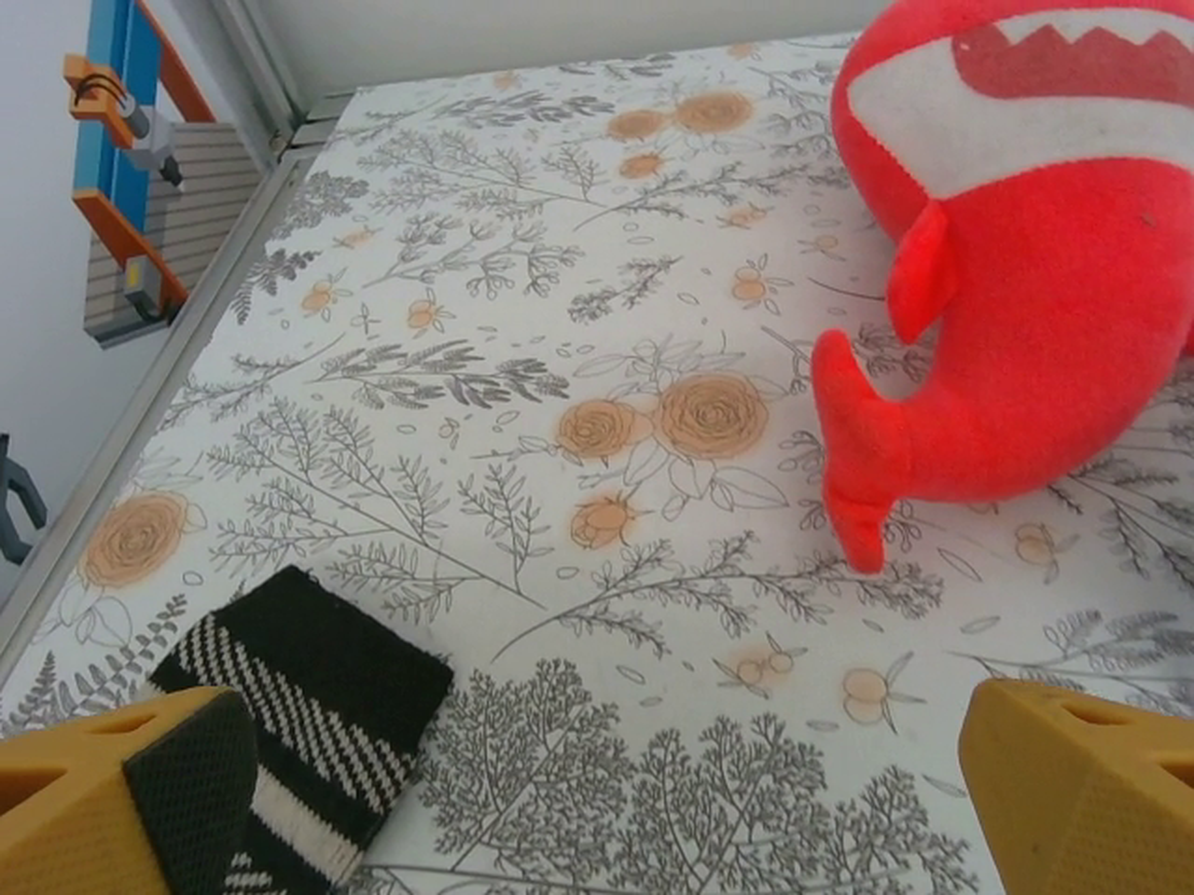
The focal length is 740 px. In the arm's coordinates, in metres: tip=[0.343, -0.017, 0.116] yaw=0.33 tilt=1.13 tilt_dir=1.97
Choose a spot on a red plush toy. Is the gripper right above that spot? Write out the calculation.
Red plush toy: pixel (1013, 131)
Spot straight below the gripper: (673, 870)
Gap right in the picture ~ 0.117 m
Gap up in the picture ~ 0.171 m
Picture right, in the arm's axes = (cos(yaw), sin(yaw)) = (cos(0.33), sin(0.33)) = (0.946, 0.324)
Picture up, in the arm's axes = (-sin(yaw), cos(yaw)) = (-0.324, 0.946)
Move = gap right * picture right + gap up * picture up = 0.117 * (0.946, 0.324) + 0.171 * (-0.324, 0.946) = (0.055, 0.200) m
Target = tip + move = (0.343, -0.017) + (0.055, 0.200) = (0.398, 0.183) m
Length of the move = sqrt(0.055**2 + 0.200**2) = 0.207 m
Lined up (within 0.02 m)? 0.207 >= 0.02, so no
